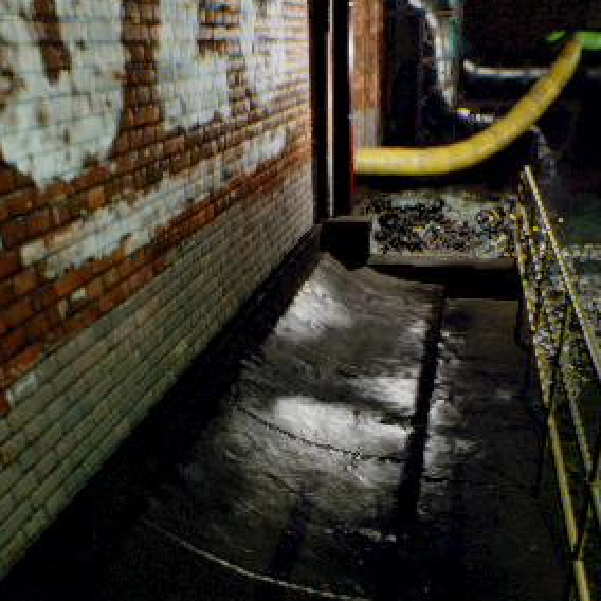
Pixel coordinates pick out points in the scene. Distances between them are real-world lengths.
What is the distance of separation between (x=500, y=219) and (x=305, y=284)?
5.51 metres

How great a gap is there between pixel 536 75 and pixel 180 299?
10983 millimetres

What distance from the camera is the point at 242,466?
3842 millimetres

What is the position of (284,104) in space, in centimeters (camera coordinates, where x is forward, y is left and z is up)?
(636, 13, 163)

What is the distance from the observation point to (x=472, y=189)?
38.3ft

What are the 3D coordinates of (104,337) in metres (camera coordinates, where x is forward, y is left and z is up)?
(3.24, 0.92, -0.20)

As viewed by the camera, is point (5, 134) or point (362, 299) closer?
point (5, 134)

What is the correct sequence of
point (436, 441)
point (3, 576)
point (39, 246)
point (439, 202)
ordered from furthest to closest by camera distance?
point (439, 202) > point (436, 441) > point (39, 246) > point (3, 576)

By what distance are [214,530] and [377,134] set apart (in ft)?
31.5

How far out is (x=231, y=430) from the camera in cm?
408

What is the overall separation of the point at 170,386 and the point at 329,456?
1.08 meters

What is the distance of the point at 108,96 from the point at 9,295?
118 centimetres

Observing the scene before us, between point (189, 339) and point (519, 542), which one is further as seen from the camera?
point (189, 339)

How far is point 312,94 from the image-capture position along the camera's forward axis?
742 centimetres

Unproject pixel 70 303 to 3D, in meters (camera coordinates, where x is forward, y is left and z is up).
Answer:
(2.96, 0.98, -0.04)

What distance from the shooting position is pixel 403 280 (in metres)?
7.58

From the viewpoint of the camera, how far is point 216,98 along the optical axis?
184 inches

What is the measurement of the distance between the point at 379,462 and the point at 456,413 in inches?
42.0

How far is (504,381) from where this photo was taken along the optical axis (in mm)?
5450

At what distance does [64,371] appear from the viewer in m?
2.90

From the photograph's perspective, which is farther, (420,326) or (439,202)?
(439,202)

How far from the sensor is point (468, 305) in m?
7.17

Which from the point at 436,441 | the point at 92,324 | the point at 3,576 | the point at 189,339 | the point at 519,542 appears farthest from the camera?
the point at 436,441
